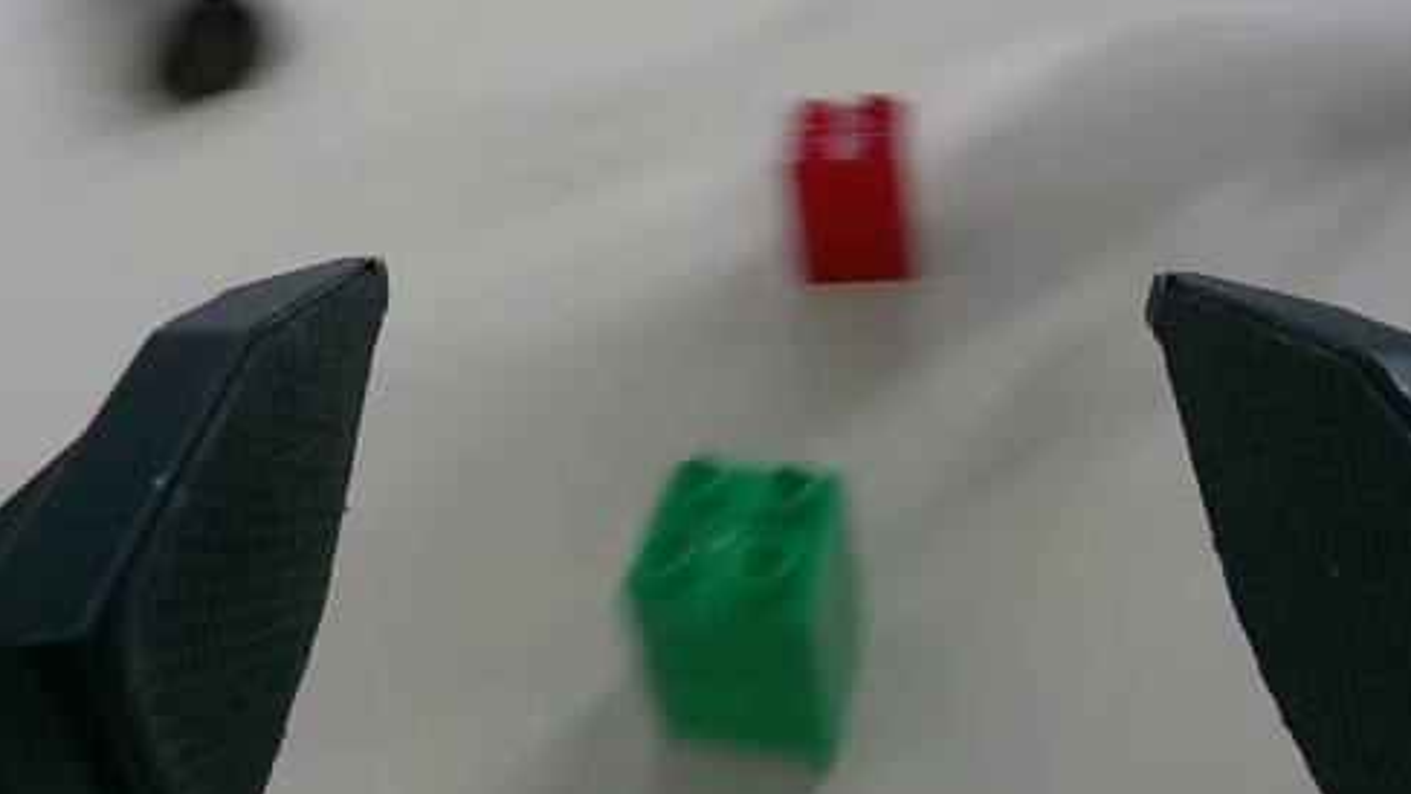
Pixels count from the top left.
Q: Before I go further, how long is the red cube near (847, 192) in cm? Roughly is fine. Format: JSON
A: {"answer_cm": 5}
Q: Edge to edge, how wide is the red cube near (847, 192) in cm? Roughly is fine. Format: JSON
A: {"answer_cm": 3}
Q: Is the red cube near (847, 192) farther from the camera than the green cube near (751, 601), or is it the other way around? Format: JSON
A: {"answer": "red cube"}
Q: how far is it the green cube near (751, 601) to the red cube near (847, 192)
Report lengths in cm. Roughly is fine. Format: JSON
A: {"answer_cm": 15}
